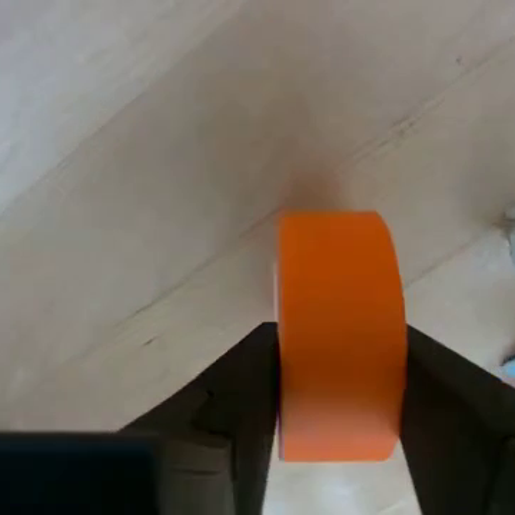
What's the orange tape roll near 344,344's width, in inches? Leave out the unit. 0.9
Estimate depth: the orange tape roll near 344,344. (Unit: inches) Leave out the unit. 3.5
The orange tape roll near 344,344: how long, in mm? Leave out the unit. 54
